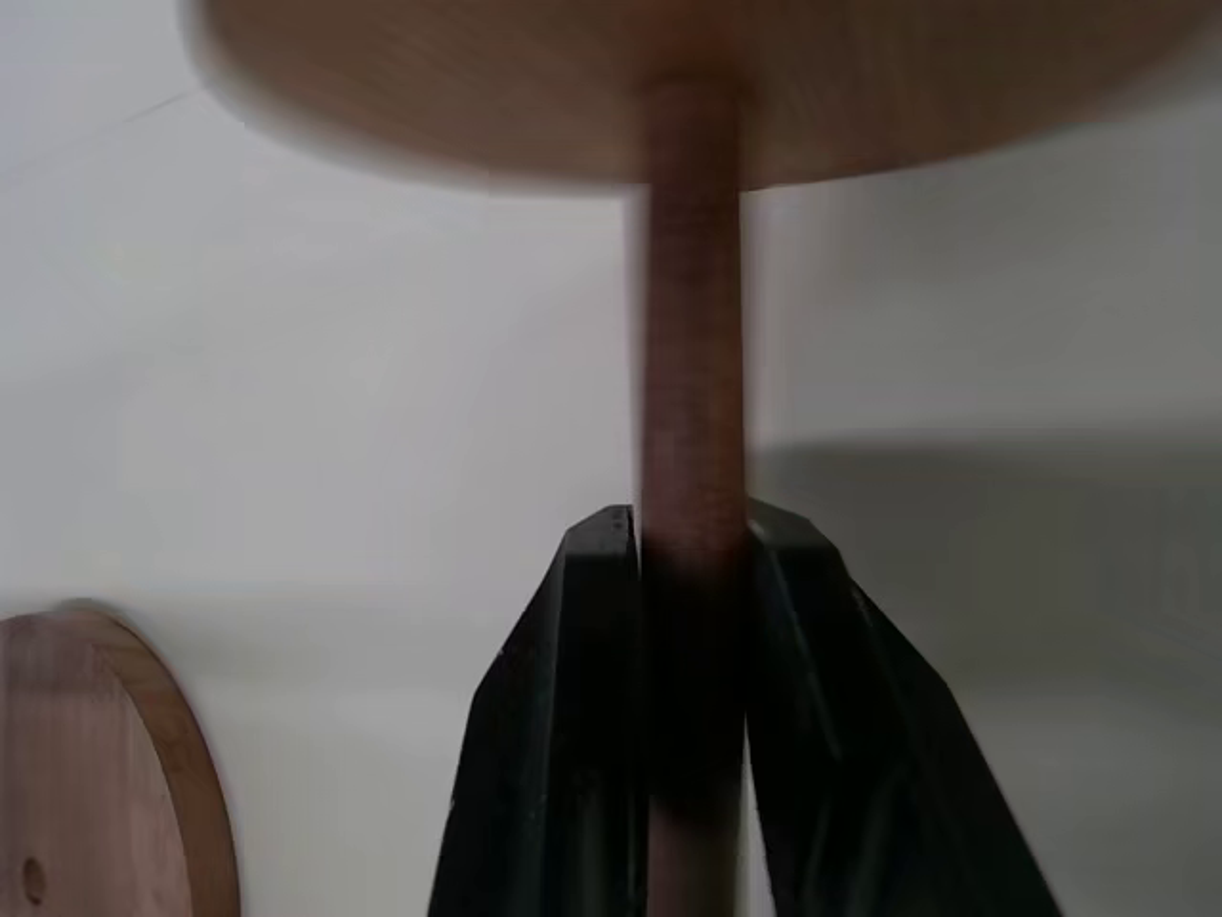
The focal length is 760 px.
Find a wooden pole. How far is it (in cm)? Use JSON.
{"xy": [694, 497], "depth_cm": 7.5}
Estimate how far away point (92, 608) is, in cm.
21.9
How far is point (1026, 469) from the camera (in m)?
0.100
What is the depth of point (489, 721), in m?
0.064
